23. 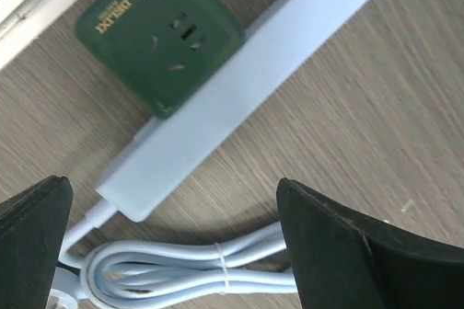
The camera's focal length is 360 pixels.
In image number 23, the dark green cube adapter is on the left.
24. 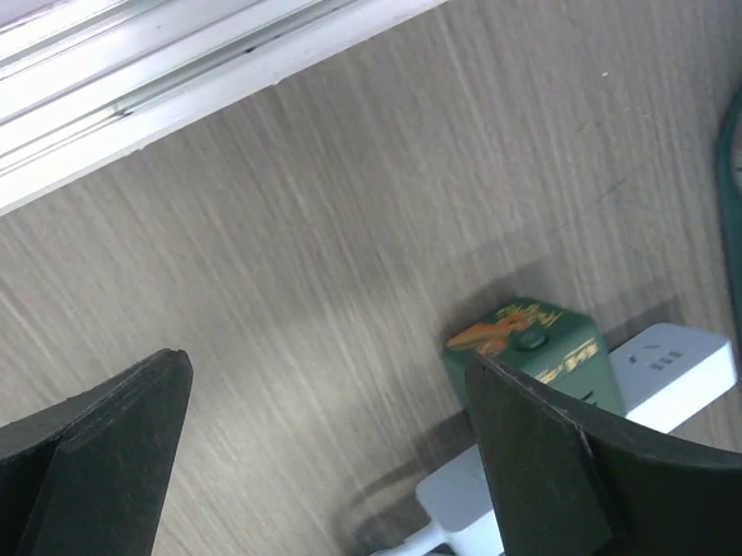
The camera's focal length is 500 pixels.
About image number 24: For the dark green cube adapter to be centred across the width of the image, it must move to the left.
